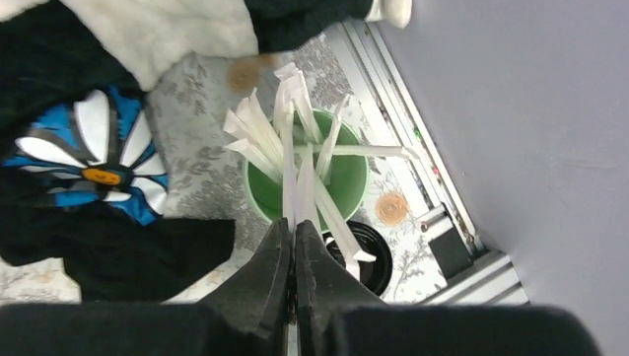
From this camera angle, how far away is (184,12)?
0.373 meters

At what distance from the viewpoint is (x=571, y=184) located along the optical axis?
1.271 ft

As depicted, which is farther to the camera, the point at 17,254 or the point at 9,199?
the point at 17,254

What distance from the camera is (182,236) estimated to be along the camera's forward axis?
467 mm

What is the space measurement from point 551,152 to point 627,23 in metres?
0.143

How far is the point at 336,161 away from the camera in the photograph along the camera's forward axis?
37.8cm

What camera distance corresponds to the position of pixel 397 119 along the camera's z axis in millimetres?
550

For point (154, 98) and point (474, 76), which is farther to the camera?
point (154, 98)

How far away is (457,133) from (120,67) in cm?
38.4

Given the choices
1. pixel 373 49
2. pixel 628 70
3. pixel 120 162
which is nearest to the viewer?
pixel 628 70

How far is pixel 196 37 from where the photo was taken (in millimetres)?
423

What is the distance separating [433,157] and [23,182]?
47.6 centimetres

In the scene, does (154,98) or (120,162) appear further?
(154,98)

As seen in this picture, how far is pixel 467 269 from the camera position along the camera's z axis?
1.863ft

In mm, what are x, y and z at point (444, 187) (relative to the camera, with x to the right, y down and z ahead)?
(176, 13, 588)

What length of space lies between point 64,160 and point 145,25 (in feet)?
0.471

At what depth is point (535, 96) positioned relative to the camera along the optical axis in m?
0.373

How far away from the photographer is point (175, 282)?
470mm

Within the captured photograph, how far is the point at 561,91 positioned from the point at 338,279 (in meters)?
0.327

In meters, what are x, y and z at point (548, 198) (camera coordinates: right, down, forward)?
(0.229, 0.020, 0.426)

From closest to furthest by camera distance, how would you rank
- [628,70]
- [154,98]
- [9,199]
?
[628,70] → [9,199] → [154,98]

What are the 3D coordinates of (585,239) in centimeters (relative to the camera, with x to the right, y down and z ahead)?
(25.4, 5.7, 40.9)

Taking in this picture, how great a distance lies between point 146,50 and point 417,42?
0.302 m
